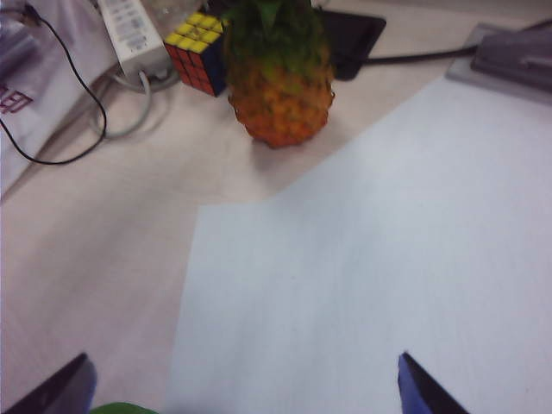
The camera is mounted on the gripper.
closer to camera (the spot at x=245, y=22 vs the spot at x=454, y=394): spot at x=454, y=394
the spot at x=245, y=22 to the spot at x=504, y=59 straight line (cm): 25.6
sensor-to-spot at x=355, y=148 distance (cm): 38.2
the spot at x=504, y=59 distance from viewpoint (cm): 38.1
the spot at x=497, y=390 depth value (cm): 25.5
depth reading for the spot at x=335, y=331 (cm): 29.3
